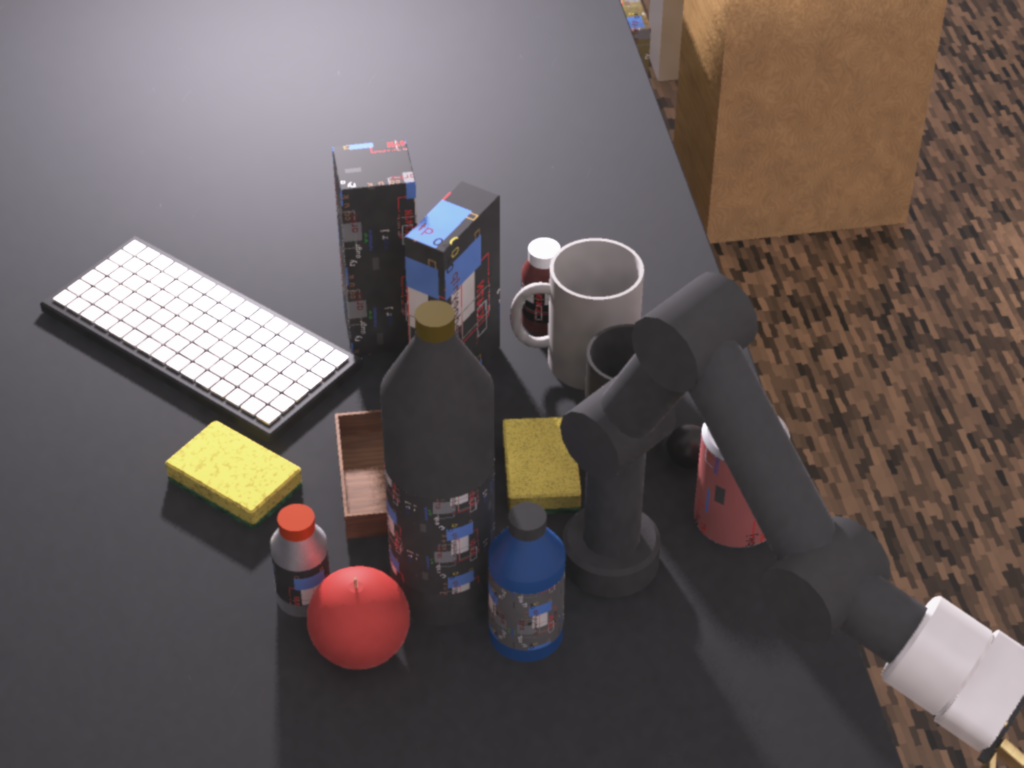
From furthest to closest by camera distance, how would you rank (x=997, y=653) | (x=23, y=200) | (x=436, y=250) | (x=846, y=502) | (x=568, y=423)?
1. (x=846, y=502)
2. (x=23, y=200)
3. (x=436, y=250)
4. (x=568, y=423)
5. (x=997, y=653)

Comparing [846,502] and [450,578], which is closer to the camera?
[450,578]

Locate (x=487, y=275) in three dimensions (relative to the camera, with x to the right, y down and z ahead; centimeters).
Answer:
(-2.2, -9.9, 182.7)

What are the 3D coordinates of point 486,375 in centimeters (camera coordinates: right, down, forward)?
(-2.0, -0.7, 153.5)

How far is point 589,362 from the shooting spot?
1759 mm

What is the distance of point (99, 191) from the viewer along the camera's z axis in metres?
2.086

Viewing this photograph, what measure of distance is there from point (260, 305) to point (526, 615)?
497 millimetres

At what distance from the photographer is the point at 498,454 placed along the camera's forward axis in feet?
5.945

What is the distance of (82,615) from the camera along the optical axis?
1.675m

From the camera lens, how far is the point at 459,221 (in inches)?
69.24

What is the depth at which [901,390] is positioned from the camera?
2991 millimetres

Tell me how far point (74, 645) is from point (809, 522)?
2.074 ft

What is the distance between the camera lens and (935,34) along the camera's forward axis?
9.890 feet

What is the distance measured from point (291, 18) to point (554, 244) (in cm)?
60.3

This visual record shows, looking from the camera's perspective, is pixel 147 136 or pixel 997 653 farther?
pixel 147 136

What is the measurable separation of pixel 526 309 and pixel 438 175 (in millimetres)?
259

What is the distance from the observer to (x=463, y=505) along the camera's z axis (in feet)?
5.159
